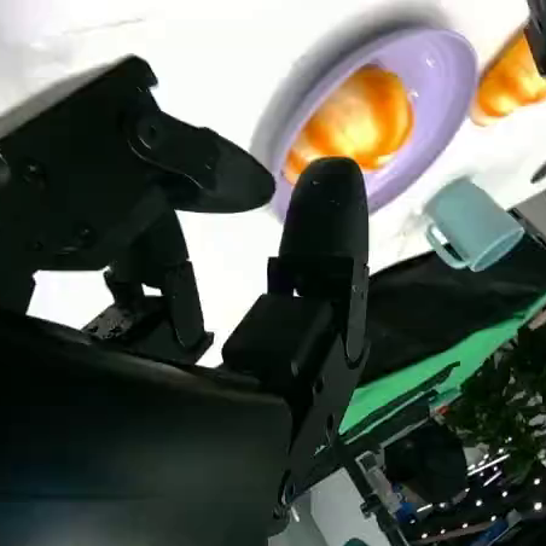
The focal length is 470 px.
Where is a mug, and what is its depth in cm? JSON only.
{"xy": [482, 232], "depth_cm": 54.7}
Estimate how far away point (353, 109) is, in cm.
32.5
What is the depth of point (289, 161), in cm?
35.2
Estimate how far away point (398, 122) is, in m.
0.338
